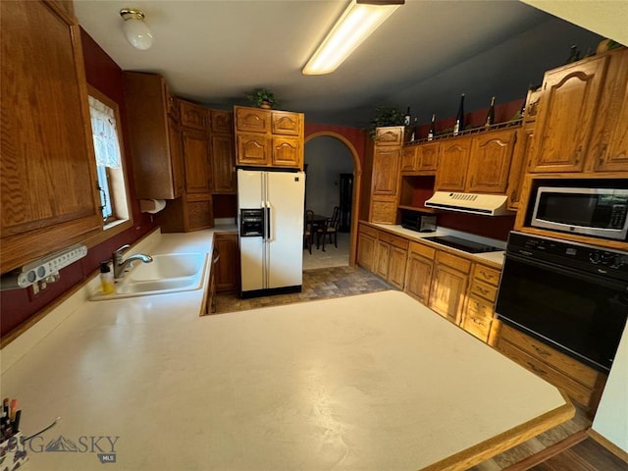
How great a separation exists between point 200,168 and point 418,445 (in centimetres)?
348

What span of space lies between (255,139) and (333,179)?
186 inches

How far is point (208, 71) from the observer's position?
2.44 m

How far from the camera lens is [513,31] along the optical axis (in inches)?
77.4

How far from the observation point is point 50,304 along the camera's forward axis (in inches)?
42.2

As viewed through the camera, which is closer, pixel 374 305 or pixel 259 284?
pixel 374 305

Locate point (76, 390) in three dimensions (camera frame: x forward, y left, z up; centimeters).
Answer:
(75, 73, -48)

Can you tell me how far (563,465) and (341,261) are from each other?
3.68 metres

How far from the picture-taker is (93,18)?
1.50m

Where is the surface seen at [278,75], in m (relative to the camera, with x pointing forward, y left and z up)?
(2.62, 0.39, 1.74)

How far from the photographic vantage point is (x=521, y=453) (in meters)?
1.47

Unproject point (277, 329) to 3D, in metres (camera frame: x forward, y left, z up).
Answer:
(1.06, 0.16, -0.41)

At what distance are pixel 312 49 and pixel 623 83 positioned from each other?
207 cm

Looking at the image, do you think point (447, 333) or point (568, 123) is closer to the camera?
point (447, 333)

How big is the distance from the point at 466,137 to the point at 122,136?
11.3ft

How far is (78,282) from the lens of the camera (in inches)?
50.9

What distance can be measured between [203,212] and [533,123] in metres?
3.71

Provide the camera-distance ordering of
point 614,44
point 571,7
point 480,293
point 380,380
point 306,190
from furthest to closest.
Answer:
1. point 306,190
2. point 480,293
3. point 614,44
4. point 571,7
5. point 380,380

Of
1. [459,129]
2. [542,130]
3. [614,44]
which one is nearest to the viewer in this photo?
[614,44]

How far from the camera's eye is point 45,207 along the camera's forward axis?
67 centimetres

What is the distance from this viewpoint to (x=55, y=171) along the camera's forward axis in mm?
714

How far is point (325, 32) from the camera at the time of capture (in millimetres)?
1845

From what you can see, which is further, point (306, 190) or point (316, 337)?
point (306, 190)
